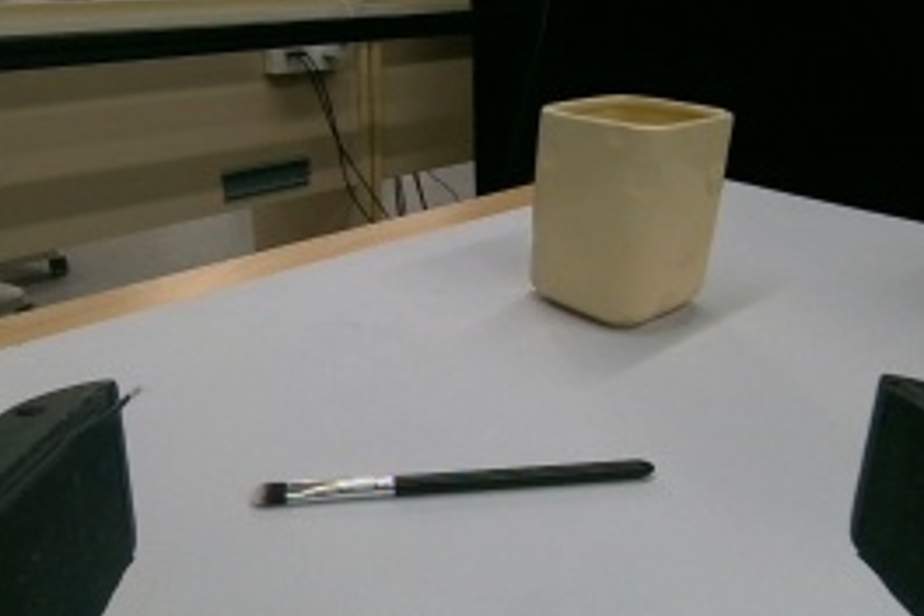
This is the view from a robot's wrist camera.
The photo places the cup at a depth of 37.9 cm.
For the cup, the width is 9.8 cm.
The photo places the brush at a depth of 29.1 cm.
